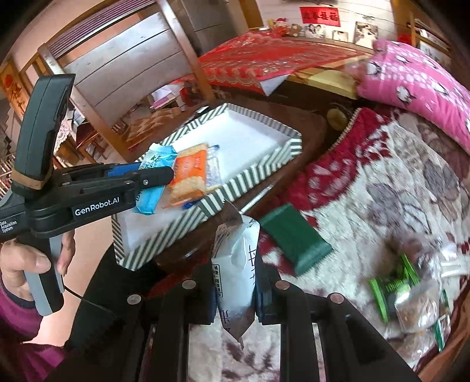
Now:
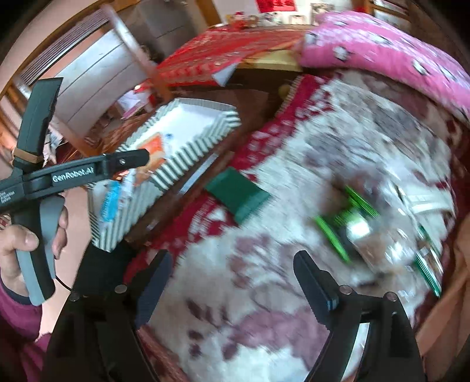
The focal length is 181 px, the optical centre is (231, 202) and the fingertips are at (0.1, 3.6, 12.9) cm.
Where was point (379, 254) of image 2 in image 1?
[414, 320]
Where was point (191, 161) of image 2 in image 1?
[246, 188]
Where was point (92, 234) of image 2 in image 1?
[117, 250]
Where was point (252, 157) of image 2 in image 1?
[312, 197]
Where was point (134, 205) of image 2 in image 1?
[173, 228]
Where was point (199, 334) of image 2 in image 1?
[235, 374]
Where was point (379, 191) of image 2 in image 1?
[428, 266]
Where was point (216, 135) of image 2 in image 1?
[276, 162]
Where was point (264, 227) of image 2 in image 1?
[321, 280]
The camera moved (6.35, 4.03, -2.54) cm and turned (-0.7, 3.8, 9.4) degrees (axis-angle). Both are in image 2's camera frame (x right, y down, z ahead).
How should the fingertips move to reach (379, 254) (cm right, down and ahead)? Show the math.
Same point in image 1: (414, 320)
Lens distortion: too large to triangulate
Depth by eye ≈ 11.7 cm
Right of the camera ≈ 13.3 cm
Down from the camera ≈ 4.6 cm
Offset = (right, down, depth) - fingertips = (13.3, 4.6, 11.7) - (0.1, 3.6, 12.9) = (13.2, 1.0, -1.2) cm
Between the fingers? no
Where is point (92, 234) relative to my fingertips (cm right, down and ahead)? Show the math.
Same point in image 1: (117, 250)
Lens distortion: too large to triangulate
Depth by eye ≈ 23.4 cm
Right of the camera ≈ -23.4 cm
Down from the camera ≈ 5.4 cm
Offset = (right, down, depth) - fingertips = (-23.4, 5.4, 23.4) - (0.1, 3.6, 12.9) = (-23.5, 1.8, 10.5) cm
Between the fingers? no
